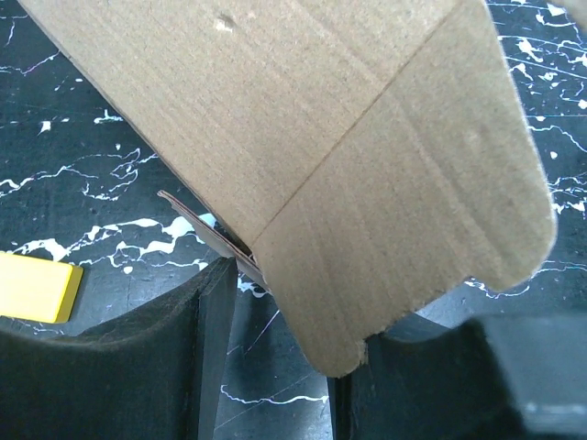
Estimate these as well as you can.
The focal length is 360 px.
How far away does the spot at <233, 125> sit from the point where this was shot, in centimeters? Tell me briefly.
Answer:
From the lens, the spot at <233, 125> is about 9.5 centimeters away.
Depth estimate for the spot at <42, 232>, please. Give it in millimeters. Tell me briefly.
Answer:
The distance from the camera to the spot at <42, 232> is 193 millimeters.
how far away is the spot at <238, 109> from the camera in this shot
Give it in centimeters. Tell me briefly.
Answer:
The depth of the spot at <238, 109> is 9.2 centimeters.
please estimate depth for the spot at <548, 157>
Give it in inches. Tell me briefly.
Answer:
The estimated depth of the spot at <548, 157> from the camera is 9.2 inches.
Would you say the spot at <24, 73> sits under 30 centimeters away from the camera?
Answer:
yep
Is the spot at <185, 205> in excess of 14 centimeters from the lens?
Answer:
yep
